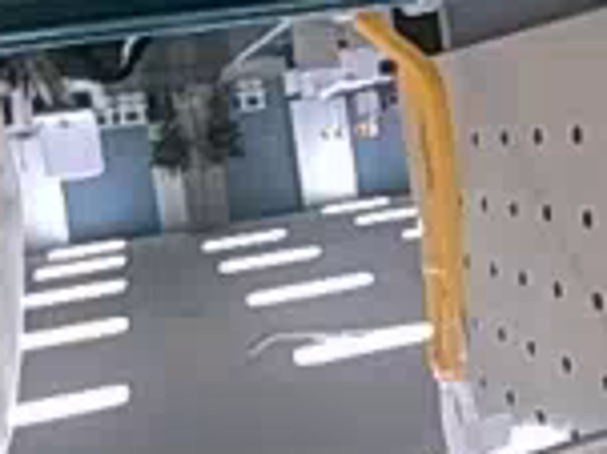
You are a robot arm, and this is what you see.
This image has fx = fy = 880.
- which is nearer, the point at 408,399 or the point at 444,110
[A] the point at 408,399 [B] the point at 444,110
- B
- How far does the camera sit from the point at 174,202?
[A] 5.1 metres [B] 2.2 metres [C] 1.5 metres [D] 3.4 metres
- A
- From the viewpoint of this shot, is the point at 307,367 under 2 metres away?
[A] Yes [B] No
- B
- Please report the distance between the lens and the point at 572,291.
[A] 0.3 metres [B] 0.6 metres [C] 0.2 metres [D] 0.1 metres
- A
- Distance of the point at 126,138 from the lens?
[A] 10.9 metres [B] 2.4 metres [C] 1.1 metres [D] 5.1 metres
- D
- Say whether the point at 464,122 is located less than 0.6 metres from the camera that shot this.
[A] No [B] Yes
- B
- distance from the point at 307,367 to the point at 174,202?
[A] 2.7 metres [B] 4.4 metres [C] 1.6 metres
- C
- how far apart the point at 572,291 and the point at 408,399
[A] 1.9 metres [B] 3.5 metres [C] 1.0 metres [D] 6.5 metres
- B
